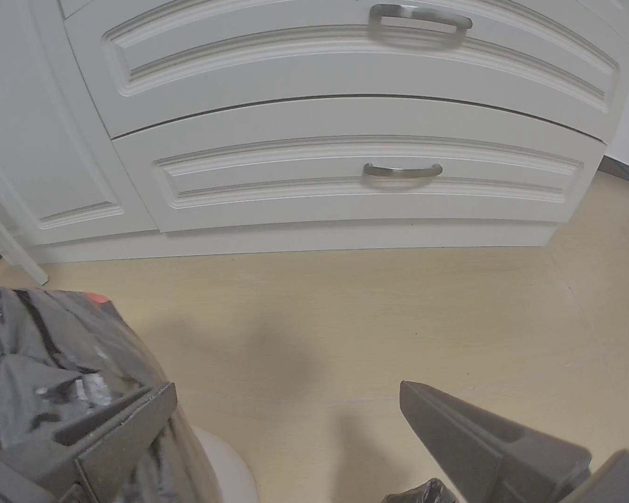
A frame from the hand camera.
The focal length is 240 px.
Not the pixel distance, the real one: how far is the surface at <349, 362> from the surface at <315, 406>?
1. 6.0 inches
2. 12.2 inches
3. 1.4 inches
4. 2.9 inches
4
So how far away from us is the surface at <449, 137> in this picture?
1. 11.2 inches
2. 6.1 inches
1
I'm checking: the surface at <259, 229> further than 24 inches from the camera?
1. No
2. Yes
1
